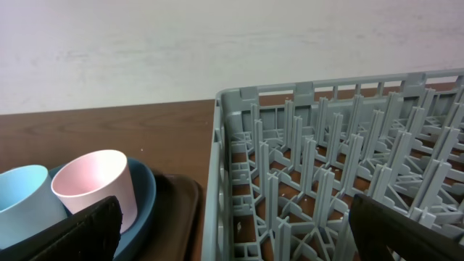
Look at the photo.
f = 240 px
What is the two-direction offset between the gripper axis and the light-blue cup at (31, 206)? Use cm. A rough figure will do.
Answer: Left 20 cm, down 9 cm
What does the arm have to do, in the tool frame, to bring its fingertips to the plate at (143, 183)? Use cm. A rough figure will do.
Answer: Left 12 cm, down 12 cm, forward 18 cm
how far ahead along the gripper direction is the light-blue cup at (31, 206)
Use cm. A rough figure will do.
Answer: 10 cm
